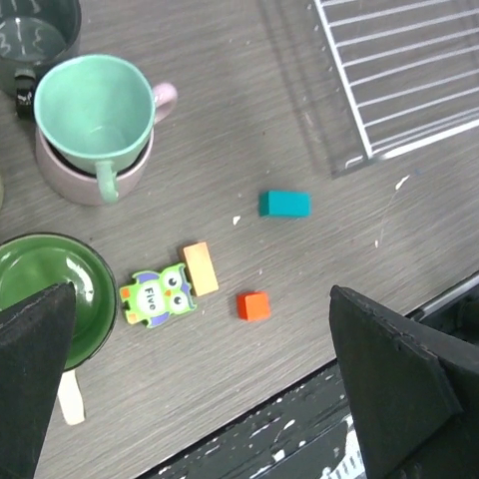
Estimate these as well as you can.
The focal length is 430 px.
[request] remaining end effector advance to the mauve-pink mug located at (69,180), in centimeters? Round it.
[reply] 18 cm
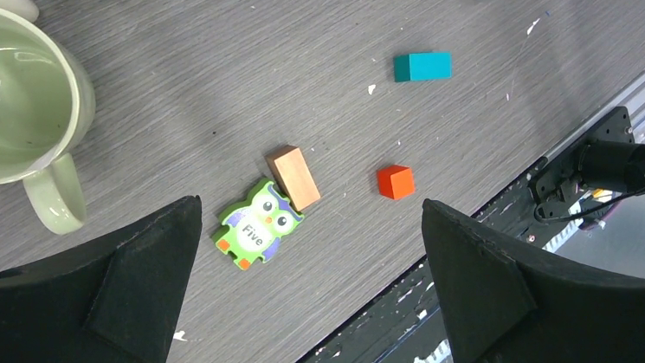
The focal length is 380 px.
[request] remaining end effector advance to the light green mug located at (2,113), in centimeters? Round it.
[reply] 10 cm
